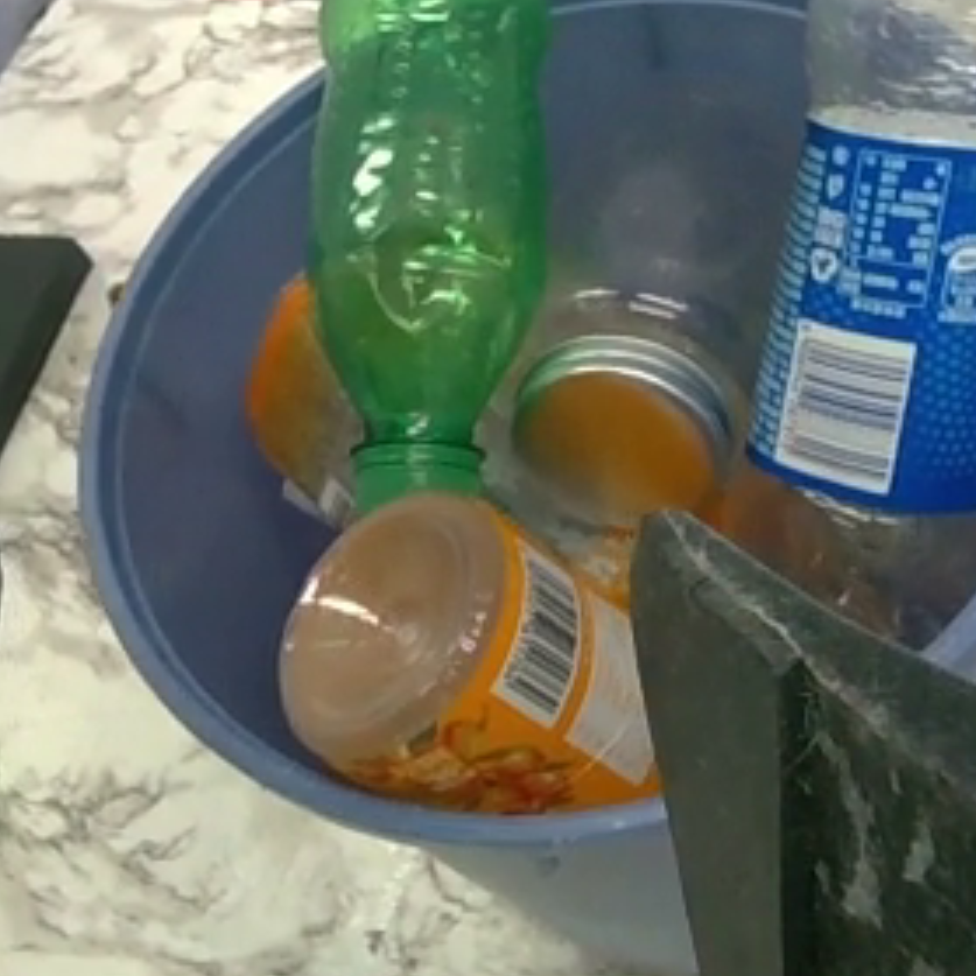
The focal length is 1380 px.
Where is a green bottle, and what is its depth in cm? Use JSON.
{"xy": [432, 201], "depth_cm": 32.7}
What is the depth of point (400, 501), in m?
0.305
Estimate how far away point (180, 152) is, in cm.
84.1
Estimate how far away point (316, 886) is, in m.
0.554
